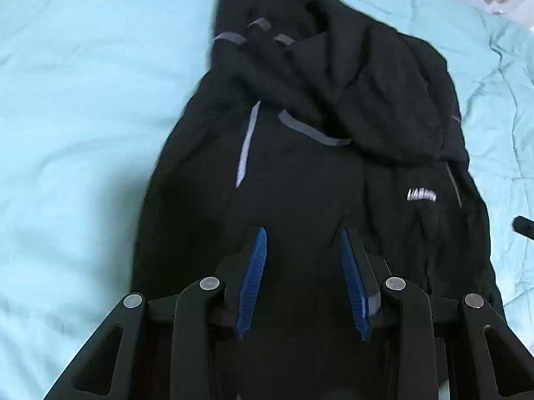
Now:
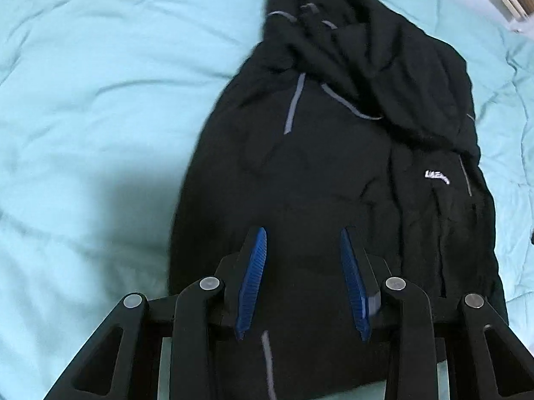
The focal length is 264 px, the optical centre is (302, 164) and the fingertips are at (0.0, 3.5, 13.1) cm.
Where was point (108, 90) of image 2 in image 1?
[54, 158]
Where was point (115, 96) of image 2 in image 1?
[61, 163]
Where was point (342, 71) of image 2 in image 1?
[301, 94]
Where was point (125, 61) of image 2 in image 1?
[70, 119]
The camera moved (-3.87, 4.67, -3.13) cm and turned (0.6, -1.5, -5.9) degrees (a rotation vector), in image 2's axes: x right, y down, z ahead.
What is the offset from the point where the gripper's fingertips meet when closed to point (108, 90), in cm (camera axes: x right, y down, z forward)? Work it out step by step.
Match in image 1: (54, 158)
Lens distortion: too large to triangulate
Estimated depth: about 20.8 cm
Right of the camera: about -19.8 cm
Down from the camera: about -7.6 cm
Offset = (right, down, depth) - fingertips = (-19.8, -7.6, 20.8) - (0.0, 3.5, 13.1) = (-19.8, -11.1, 7.7) cm
Is that point where the fingertips would close? no
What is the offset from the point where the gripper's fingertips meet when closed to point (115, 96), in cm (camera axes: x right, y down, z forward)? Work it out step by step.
Match in image 1: (61, 163)
Lens distortion: too large to triangulate
Estimated depth: about 21.0 cm
Right of the camera: about -18.8 cm
Down from the camera: about -6.9 cm
Offset = (right, down, depth) - fingertips = (-18.8, -6.9, 21.0) - (0.0, 3.5, 13.1) = (-18.8, -10.4, 7.9) cm
Is that point where the fingertips would close? no
